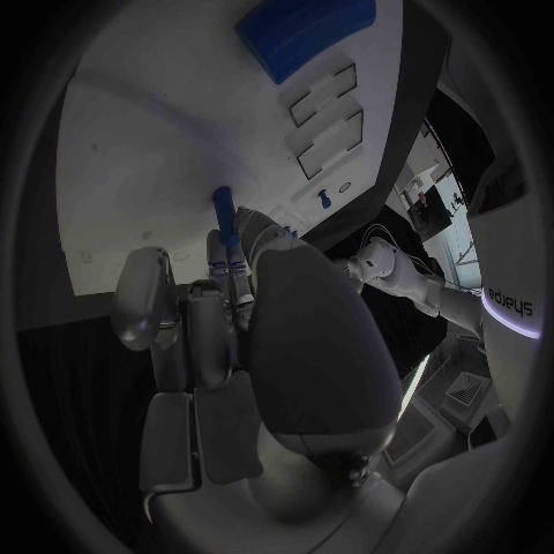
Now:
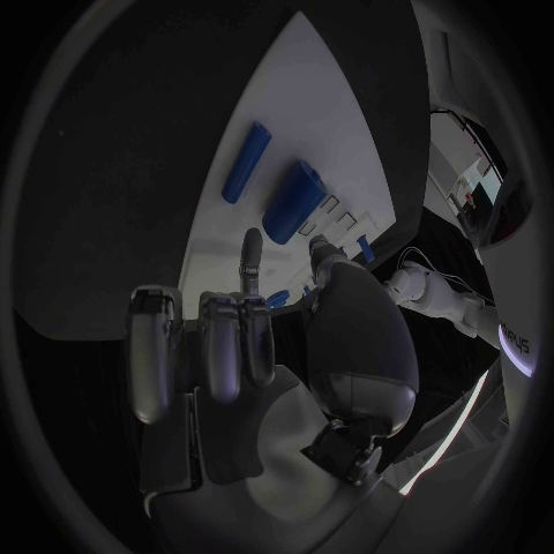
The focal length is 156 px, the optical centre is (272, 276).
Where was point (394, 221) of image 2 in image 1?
[371, 184]
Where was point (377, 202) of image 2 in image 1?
[375, 140]
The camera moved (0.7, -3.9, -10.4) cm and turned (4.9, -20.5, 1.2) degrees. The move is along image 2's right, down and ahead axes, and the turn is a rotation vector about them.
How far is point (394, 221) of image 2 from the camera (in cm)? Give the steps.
Match in image 1: (371, 184)
Lens distortion: too large to triangulate
Depth ≈ 29.5 cm
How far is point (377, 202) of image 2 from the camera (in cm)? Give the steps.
Match in image 1: (375, 140)
Lens distortion: too large to triangulate
Depth ≈ 20.7 cm
